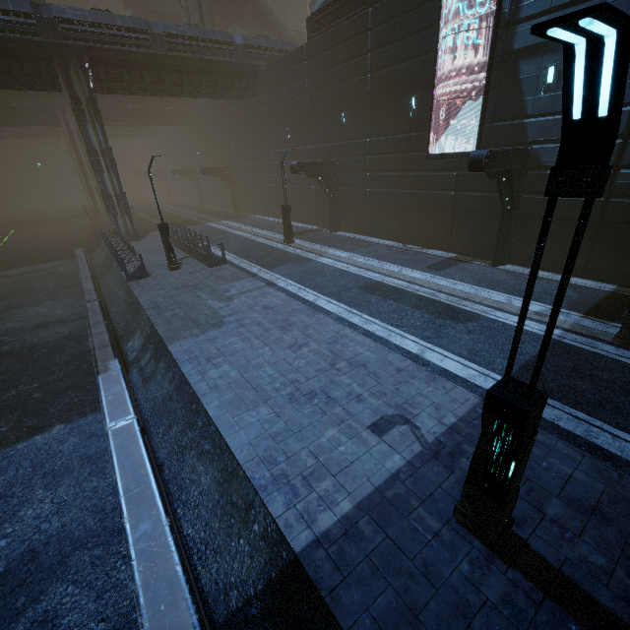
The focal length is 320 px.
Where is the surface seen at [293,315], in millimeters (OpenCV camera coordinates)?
(-767, 18, 11414)

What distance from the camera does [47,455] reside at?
25.4 feet

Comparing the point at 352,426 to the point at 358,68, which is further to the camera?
the point at 358,68

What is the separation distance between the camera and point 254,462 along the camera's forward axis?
592cm

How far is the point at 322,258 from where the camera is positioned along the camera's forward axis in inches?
698

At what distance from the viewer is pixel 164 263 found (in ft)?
61.8

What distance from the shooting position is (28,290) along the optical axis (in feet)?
63.0

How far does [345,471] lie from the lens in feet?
18.5

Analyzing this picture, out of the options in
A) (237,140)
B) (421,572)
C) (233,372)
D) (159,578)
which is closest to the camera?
(421,572)

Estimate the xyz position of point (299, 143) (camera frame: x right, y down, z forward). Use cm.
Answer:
(-120, -1350, 2475)

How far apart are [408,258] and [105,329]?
46.8 ft

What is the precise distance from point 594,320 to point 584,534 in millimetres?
7771

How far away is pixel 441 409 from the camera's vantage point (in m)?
6.84

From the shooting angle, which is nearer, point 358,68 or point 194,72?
point 358,68

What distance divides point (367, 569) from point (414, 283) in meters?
11.0

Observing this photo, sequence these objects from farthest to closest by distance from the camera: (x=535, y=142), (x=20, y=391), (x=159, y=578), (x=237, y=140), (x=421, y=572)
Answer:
(x=237, y=140) > (x=535, y=142) > (x=20, y=391) > (x=159, y=578) > (x=421, y=572)

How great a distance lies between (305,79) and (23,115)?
31.7 metres

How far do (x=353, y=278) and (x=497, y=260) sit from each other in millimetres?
6698

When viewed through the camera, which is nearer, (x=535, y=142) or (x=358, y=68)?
(x=535, y=142)

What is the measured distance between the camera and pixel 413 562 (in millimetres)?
4312

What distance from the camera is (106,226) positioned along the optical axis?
33.0 meters

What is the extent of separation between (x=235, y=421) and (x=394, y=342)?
16.5 ft

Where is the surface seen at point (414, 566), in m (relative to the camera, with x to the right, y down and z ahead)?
(1.35, 3.41, 4.27)
